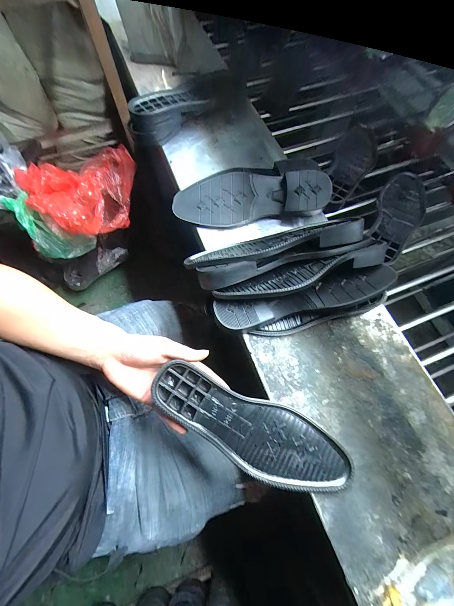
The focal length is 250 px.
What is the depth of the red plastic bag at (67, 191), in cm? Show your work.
Endpoints: (13, 171), (135, 171)
True span ≈ 37.1 cm
Apparent span = 135 - 13 = 122 px
Depth = focal length · true span / apparent span = 250 · 37.1 / 122 = 76.0 cm
